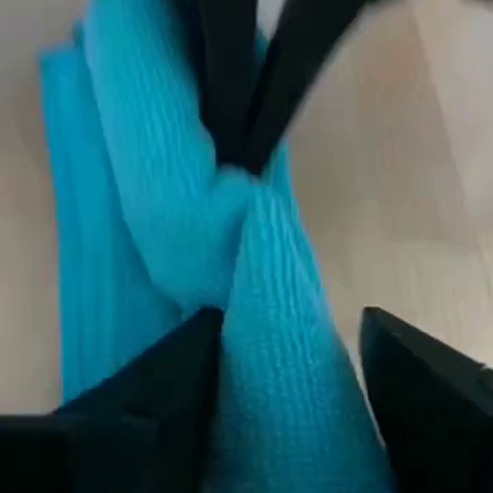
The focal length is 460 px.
**Estimate the sideways and vertical offset of the teal towel at (x=258, y=278) from the gripper's line of sight. I need it in centimetres.**
0.8 cm left / 1.7 cm up

